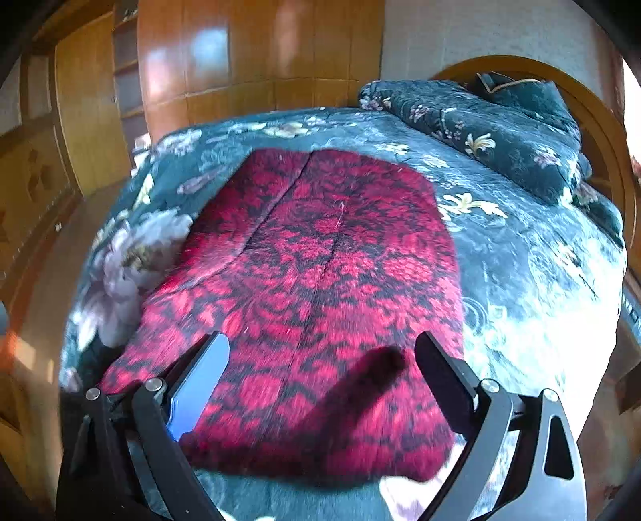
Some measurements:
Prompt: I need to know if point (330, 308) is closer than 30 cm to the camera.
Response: Yes.

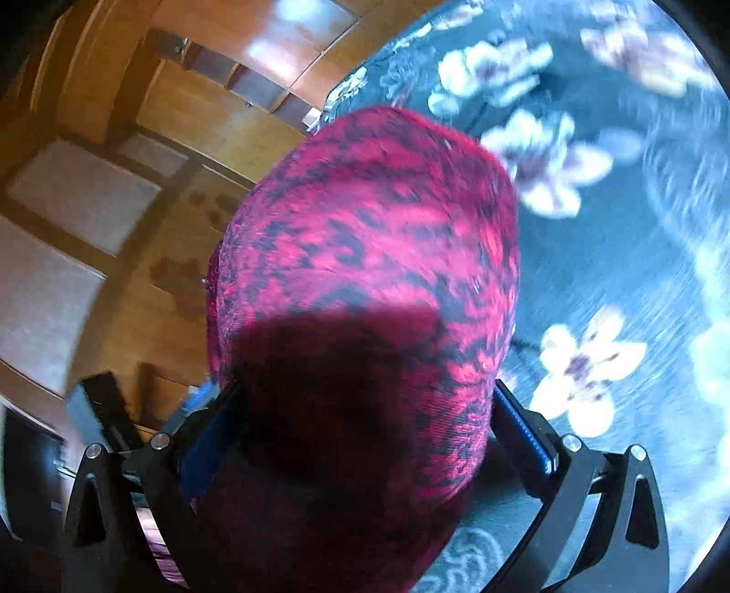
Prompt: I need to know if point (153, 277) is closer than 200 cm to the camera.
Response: Yes.

